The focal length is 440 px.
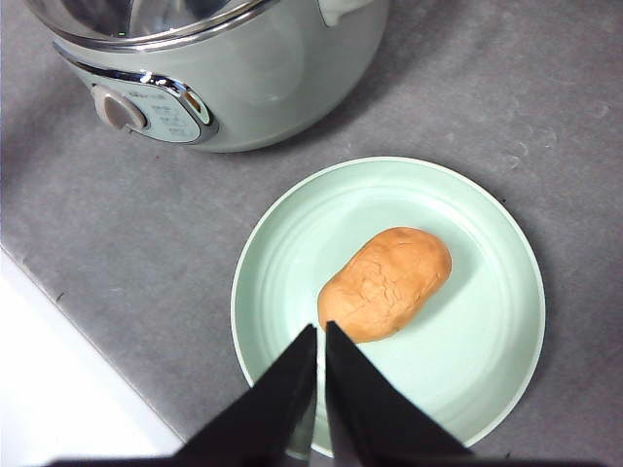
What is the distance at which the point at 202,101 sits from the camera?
0.28 metres

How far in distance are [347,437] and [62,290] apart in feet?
1.17

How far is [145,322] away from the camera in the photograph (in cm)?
34.1

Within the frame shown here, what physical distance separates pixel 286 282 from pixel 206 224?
0.293 feet

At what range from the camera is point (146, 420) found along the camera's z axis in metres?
0.32

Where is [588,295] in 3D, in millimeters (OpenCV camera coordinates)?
(172, 41, 284)

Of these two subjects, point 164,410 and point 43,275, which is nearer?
point 164,410

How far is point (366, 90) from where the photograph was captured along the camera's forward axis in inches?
14.49

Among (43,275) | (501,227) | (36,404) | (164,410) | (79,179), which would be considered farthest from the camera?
(79,179)

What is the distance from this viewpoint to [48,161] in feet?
1.36

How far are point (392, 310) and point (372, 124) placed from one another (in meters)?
0.17

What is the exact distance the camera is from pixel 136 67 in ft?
0.86

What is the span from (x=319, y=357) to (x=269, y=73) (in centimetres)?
18.6

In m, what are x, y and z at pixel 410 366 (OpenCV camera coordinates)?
(0.059, 0.088, 0.288)

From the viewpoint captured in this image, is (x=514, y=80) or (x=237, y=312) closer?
(x=237, y=312)

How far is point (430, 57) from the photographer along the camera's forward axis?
36.5 centimetres

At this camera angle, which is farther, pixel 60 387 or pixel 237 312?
pixel 60 387

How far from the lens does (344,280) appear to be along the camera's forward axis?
264 millimetres

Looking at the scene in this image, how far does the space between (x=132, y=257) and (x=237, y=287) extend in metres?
0.11

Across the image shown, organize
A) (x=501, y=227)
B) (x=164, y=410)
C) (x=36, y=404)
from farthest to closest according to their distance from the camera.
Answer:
(x=36, y=404) > (x=164, y=410) > (x=501, y=227)

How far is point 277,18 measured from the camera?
0.25 metres

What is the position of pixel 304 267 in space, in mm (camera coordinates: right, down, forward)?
(-12, 26, 323)

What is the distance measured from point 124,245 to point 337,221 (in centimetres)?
18.2
